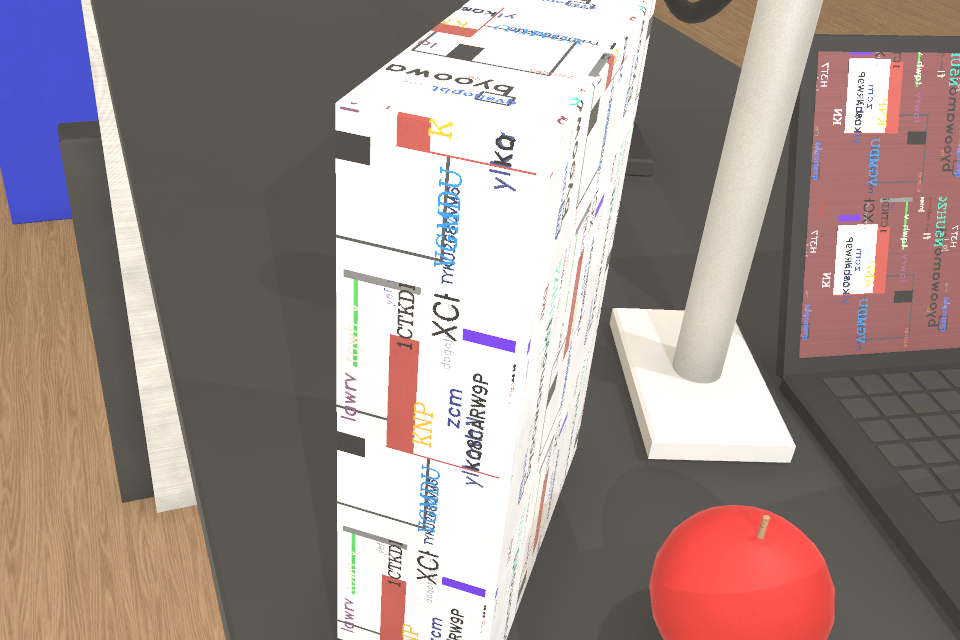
What distance is the point at (673, 307) from the camera at? I need it in m. Digits only.
=> 0.617
What's the distance from my viewpoint to the point at (681, 65)? I need it in m. Digits only.
=> 1.025
Compute the depth of the point at (639, 333) in camera coordinates. I need it in m. Digits only.
=> 0.561
Could you tell me how far apart the point at (922, 466) and the point at (673, 307) really are? I need it in m. Digits only.
=> 0.184
Tell me which of the point at (379, 406) and the point at (532, 529) is more distant from the lens.
=> point at (532, 529)
